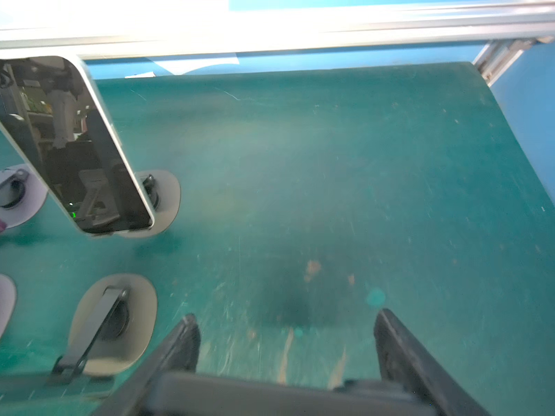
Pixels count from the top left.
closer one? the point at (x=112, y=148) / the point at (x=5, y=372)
point at (x=112, y=148)
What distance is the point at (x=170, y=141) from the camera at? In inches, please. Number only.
12.3
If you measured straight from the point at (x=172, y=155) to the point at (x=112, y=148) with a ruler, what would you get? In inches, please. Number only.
4.9
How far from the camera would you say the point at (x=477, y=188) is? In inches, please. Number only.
11.0
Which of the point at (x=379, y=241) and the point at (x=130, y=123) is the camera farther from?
point at (x=130, y=123)
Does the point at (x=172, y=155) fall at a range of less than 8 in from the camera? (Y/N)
N.
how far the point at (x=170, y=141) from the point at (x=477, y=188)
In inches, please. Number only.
15.6
